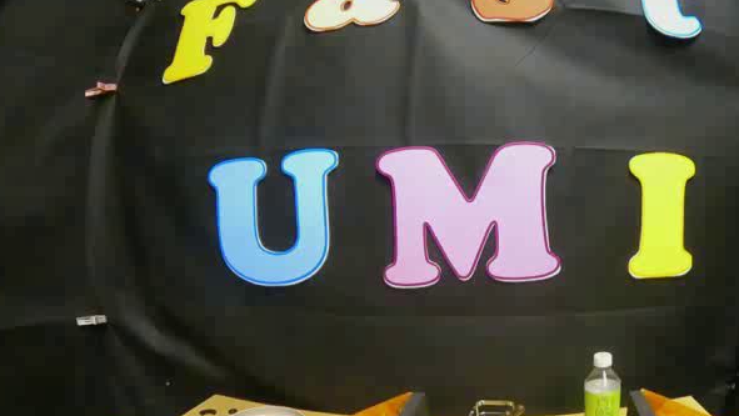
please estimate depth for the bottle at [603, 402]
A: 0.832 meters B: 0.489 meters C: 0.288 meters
B
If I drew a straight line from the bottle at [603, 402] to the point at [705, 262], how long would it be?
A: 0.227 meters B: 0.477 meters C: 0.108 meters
B
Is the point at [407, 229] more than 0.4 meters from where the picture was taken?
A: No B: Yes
B
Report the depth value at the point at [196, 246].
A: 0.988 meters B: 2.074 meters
A
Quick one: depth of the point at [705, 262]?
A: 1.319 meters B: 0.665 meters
B
